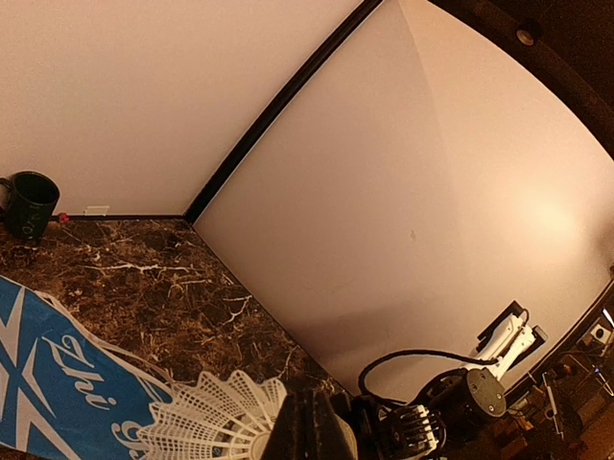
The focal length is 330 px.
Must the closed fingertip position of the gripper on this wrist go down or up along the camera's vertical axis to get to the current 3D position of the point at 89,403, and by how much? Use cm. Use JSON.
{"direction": "down", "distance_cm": 15.7}

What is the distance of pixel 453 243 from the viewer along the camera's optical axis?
29.39 inches

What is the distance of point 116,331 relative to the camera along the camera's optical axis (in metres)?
0.448

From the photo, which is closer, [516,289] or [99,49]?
[99,49]

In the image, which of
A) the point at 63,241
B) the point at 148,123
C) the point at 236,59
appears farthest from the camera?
the point at 236,59

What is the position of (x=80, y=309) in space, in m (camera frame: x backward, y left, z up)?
(-0.424, 0.339, -0.120)

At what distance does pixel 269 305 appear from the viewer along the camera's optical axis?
3.007ft

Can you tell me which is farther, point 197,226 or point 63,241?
point 197,226

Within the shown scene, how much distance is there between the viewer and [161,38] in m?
0.469

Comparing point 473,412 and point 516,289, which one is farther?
point 516,289

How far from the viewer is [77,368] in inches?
13.08

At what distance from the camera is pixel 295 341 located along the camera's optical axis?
2.648 ft

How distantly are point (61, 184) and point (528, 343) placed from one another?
853 mm

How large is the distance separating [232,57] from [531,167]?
75.2 cm

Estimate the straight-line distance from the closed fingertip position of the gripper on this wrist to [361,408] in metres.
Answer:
0.200

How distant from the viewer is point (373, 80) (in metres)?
0.796

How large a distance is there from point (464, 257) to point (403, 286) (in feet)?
0.561

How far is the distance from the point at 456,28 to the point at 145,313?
3.294 feet

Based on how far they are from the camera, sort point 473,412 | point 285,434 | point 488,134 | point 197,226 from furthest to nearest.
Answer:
1. point 197,226
2. point 488,134
3. point 473,412
4. point 285,434

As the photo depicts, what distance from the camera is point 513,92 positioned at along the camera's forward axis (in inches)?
26.35

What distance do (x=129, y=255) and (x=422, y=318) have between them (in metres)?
0.701

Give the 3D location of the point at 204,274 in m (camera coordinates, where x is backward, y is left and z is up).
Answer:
(-0.764, 0.225, -0.103)

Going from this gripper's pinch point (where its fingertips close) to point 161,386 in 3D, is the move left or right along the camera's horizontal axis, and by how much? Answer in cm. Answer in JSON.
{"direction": "left", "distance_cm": 19.7}

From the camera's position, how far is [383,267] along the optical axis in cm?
80.7

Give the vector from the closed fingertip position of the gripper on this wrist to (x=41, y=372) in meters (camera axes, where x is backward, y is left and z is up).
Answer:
(-0.197, 0.314, -0.117)

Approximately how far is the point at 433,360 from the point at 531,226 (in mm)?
424

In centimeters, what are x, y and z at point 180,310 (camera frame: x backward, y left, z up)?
(-60.2, 23.0, -15.5)
